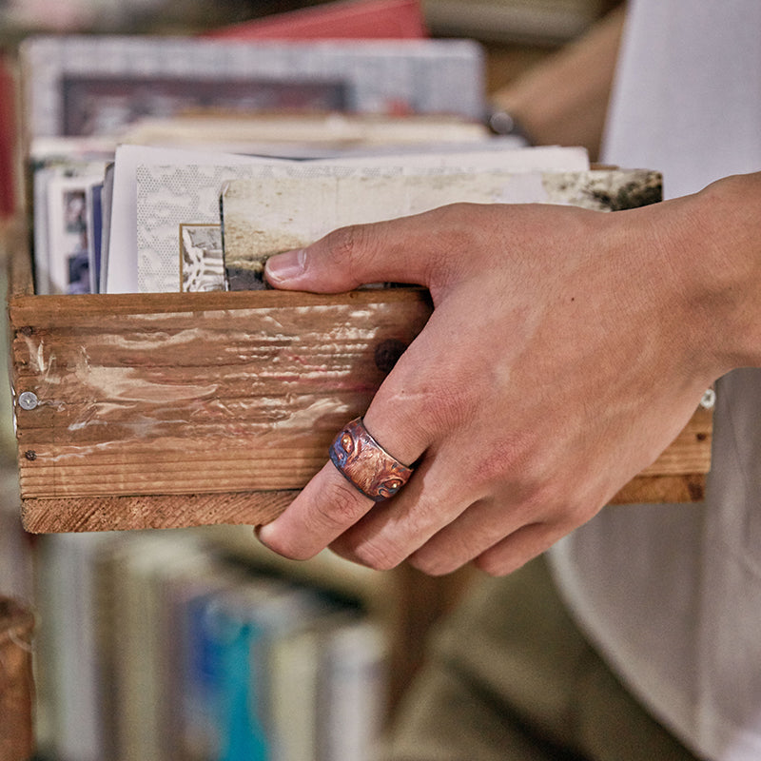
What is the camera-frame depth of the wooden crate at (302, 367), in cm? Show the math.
Opposite edges: (13, 411), (712, 411)
True size across the view: about 21.9 cm
Apparent size = 712 - 13 = 699 px
Focal length: about 2330 px
Depth = focal length * true size / apparent size = 2330 * 21.9 / 699 = 73.0 cm
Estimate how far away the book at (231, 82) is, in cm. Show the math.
Opposite edges: (23, 88), (485, 68)
True size across the view: about 21.0 cm
Apparent size = sqrt((485 - 23)^2 + (88 - 68)^2) = 462 px
Depth = focal length * true size / apparent size = 2330 * 21.0 / 462 = 105.9 cm
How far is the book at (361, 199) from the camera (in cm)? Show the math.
Opposite edges: (222, 237), (662, 188)
True size across the view: about 14.1 cm
Apparent size = sqrt((662 - 222)^2 + (237 - 188)^2) = 443 px
Depth = focal length * true size / apparent size = 2330 * 14.1 / 443 = 74.2 cm
